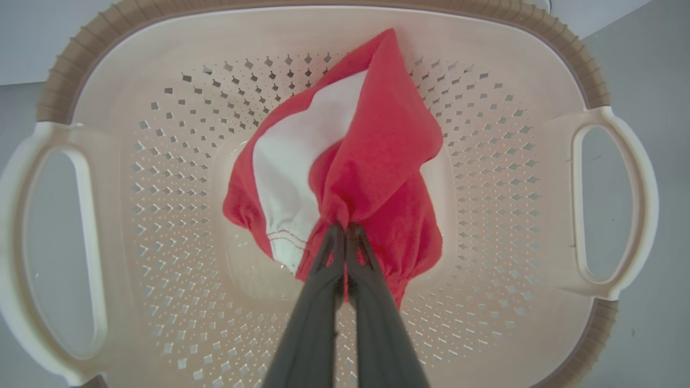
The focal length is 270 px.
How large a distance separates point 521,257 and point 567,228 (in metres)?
0.035

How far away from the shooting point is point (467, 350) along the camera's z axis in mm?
170

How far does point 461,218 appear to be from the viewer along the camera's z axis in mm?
210

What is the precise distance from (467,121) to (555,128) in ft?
0.174

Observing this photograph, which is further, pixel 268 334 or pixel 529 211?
pixel 268 334

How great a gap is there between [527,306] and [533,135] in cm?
10.5

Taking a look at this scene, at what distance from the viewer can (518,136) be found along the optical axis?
0.527 ft

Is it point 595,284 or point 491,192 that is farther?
point 491,192

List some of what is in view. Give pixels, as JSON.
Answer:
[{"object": "red garment", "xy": [377, 151]}, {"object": "basket", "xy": [592, 69]}]

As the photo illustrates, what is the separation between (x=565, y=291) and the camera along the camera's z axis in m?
0.144

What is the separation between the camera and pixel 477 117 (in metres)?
0.175

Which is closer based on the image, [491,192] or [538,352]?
[538,352]

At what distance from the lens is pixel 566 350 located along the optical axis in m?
0.135

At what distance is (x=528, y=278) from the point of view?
0.163 metres

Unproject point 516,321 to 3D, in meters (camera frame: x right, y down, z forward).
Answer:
(0.108, 0.085, 0.162)

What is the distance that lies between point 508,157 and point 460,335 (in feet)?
0.412

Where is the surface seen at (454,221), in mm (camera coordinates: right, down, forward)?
(90, 28, 216)

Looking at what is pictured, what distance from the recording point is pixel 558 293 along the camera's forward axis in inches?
5.80
